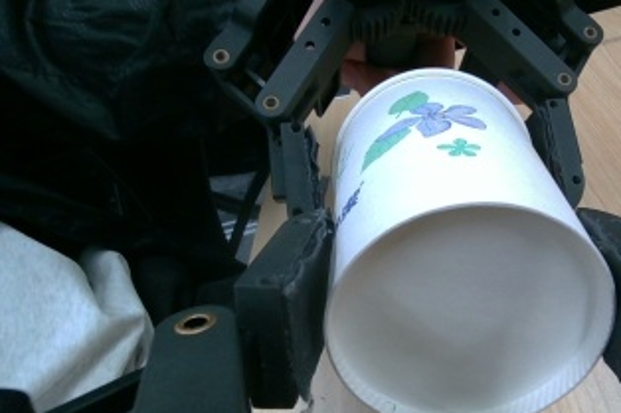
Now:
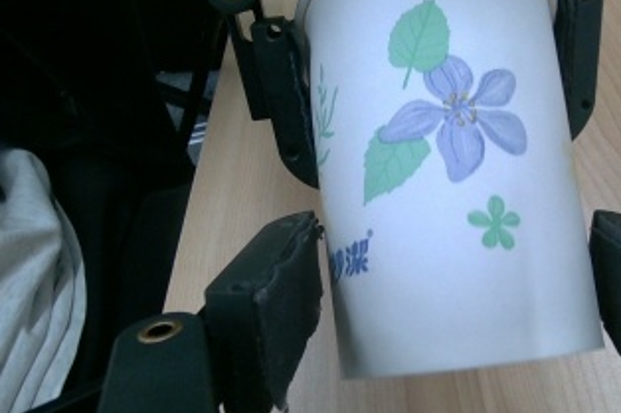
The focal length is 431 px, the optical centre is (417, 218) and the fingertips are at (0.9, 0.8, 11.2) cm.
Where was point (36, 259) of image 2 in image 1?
[127, 340]
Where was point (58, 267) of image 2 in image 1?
[139, 347]
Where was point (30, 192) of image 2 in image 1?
[122, 285]
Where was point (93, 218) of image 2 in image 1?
[165, 306]
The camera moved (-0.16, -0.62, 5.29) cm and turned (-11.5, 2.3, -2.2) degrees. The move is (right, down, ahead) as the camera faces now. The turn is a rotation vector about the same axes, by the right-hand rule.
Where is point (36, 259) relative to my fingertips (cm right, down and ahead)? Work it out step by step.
Same point in image 1: (127, 340)
Lens distortion: small
Corrected for the turn = (127, 340) rotated by (11.5, -2.3, 2.2) degrees = (109, 241)
Shift in x = 109 - 36 = 73 px
Pixels from centre = 109 - 417 = -308 px
Depth = (focal length · move right - pixels from centre · move ahead) / shift = (431 · (-0.16) - (-308) · 5.29) / 73 = (-68.96 - (-1629.32)) / 73 = 1560.36 / 73 = 21.4 cm
Right of the camera ≈ -19.1 cm
Down from the camera ≈ 2.1 cm
From the fingertips = (right, down, depth) - fingertips = (-19.1, 2.1, 21.4) - (0.9, 0.8, 11.2) = (-20.0, 1.3, 10.2) cm
Would the fingertips close on that exact spot? no
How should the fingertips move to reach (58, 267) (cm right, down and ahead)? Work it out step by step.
Same point in image 1: (139, 347)
Lens distortion: small
Corrected for the turn = (139, 347) rotated by (11.5, -2.3, 2.2) degrees = (122, 248)
Shift in x = 122 - 58 = 64 px
Pixels from centre = 122 - 417 = -295 px
Depth = (focal length · move right - pixels from centre · move ahead) / shift = (431 · (-0.16) - (-295) · 5.29) / 64 = (-68.96 - (-1560.55)) / 64 = 1491.59 / 64 = 23.3 cm
Right of the camera ≈ -19.7 cm
Down from the camera ≈ 2.7 cm
From the fingertips = (right, down, depth) - fingertips = (-19.7, 2.7, 23.3) - (0.9, 0.8, 11.2) = (-20.6, 1.9, 12.1) cm
Would the fingertips close on that exact spot? no
